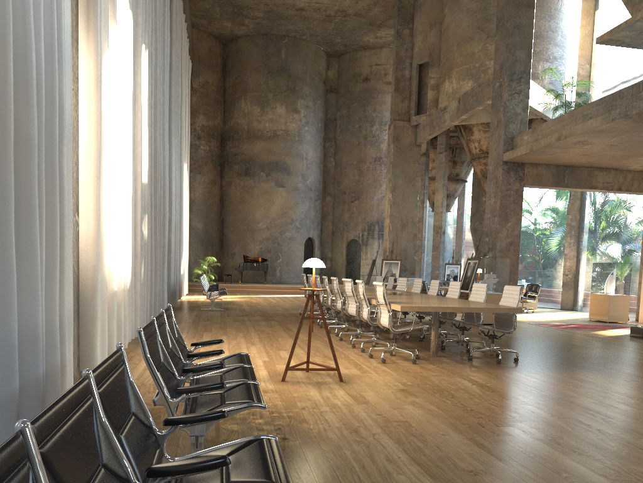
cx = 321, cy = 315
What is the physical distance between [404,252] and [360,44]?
1178 cm

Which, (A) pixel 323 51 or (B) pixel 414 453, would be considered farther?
(A) pixel 323 51

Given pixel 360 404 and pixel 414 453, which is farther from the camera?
pixel 360 404

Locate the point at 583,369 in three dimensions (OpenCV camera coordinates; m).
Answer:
(3.35, 0.68, 7.04)

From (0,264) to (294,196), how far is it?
2340 centimetres

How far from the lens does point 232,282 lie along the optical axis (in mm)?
26035

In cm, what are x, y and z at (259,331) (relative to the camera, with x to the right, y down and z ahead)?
(-112, 27, 1004)

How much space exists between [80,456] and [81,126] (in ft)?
15.5

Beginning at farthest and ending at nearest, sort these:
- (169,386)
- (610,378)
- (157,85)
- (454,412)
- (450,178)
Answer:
(450,178) → (157,85) → (610,378) → (454,412) → (169,386)

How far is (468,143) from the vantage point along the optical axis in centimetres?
1794

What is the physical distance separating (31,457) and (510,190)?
44.6ft

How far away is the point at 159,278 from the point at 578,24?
79.2ft

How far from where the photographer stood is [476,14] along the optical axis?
16396mm

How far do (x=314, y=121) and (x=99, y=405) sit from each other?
86.0ft

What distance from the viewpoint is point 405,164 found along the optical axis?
65.3 ft

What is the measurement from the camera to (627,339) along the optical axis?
10.6 m

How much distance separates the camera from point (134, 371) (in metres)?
6.00

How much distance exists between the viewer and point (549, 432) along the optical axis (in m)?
4.19

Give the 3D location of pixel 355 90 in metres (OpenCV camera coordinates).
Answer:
(1.62, -10.86, 26.57)

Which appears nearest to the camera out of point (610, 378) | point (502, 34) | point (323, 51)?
point (610, 378)

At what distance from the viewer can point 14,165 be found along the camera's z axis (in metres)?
3.33

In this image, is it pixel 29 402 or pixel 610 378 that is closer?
pixel 29 402

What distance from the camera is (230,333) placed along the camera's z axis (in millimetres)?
9539
